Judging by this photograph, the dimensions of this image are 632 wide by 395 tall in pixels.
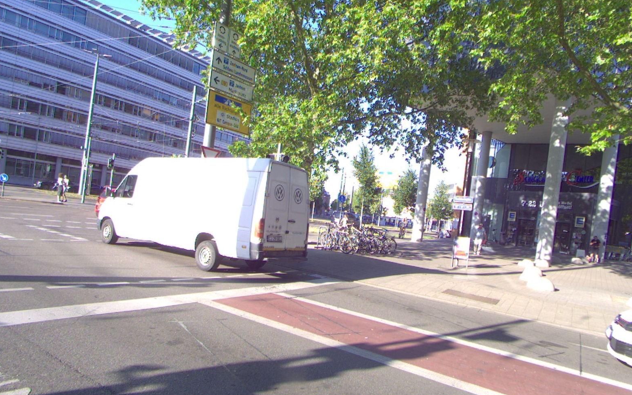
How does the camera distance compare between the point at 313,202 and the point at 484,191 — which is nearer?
the point at 313,202

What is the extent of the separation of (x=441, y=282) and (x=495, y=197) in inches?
1216

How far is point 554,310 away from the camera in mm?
8773

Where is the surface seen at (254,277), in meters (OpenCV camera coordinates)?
(-1.40, 1.75, 9.03)

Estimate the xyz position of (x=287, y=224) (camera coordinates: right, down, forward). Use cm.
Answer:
(-63, 58, 891)

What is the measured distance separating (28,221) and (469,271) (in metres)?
16.7

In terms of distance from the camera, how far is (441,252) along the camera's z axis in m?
23.6

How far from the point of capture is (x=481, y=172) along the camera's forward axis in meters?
34.8

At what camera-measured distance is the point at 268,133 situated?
1684 centimetres

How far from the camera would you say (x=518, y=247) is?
33.2 meters

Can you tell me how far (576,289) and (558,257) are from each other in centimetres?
1693

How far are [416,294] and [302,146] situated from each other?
9.34 m

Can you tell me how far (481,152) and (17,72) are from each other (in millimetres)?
55335

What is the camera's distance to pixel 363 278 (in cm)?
1067

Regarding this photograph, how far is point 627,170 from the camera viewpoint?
1280 inches

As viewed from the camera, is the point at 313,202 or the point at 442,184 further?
the point at 442,184

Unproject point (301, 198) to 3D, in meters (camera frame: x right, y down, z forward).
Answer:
(-0.33, 0.03, 9.35)

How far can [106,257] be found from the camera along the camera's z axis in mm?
9363

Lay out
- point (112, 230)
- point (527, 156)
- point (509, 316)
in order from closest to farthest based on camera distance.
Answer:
1. point (509, 316)
2. point (112, 230)
3. point (527, 156)

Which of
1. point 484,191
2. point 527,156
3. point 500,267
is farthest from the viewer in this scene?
point 527,156

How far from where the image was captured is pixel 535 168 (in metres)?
41.0

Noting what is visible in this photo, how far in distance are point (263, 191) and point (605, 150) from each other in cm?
928

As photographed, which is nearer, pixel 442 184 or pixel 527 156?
pixel 527 156
